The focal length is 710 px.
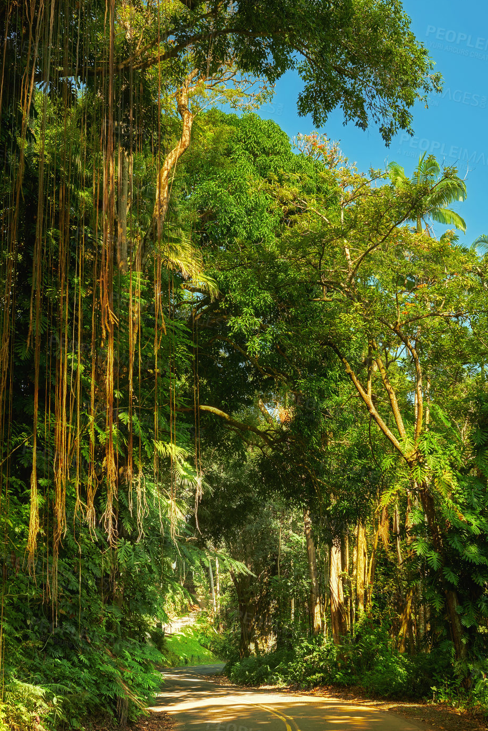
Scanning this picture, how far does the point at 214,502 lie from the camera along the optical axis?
838 inches

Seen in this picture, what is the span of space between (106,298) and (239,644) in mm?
25404

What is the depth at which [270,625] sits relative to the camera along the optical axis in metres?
26.6

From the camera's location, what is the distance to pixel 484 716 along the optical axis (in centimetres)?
1041

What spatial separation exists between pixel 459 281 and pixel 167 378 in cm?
556

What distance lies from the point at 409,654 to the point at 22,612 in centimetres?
998

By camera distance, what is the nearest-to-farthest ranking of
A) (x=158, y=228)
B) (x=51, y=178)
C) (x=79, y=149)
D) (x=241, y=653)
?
1. (x=158, y=228)
2. (x=79, y=149)
3. (x=51, y=178)
4. (x=241, y=653)

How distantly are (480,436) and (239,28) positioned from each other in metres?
8.58

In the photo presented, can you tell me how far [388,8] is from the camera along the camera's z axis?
9.02 meters

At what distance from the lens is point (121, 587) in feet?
34.7

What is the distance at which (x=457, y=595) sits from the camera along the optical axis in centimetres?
1272

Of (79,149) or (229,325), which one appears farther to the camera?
(229,325)

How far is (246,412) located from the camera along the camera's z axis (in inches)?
717

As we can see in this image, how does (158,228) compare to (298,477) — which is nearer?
(158,228)

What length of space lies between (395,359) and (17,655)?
30.3 ft

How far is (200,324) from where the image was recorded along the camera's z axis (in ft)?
48.7

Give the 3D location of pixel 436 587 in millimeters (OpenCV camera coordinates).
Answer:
(3532, 4066, 12960)

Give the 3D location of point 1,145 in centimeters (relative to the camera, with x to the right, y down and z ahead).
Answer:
(-257, -234, 748)

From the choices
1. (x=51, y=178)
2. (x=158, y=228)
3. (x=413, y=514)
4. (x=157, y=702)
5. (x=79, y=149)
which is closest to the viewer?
(x=158, y=228)

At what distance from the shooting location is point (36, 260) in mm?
4083

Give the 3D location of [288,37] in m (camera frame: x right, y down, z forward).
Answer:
(0.52, -3.83, 8.21)

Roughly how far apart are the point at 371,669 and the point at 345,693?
88 centimetres
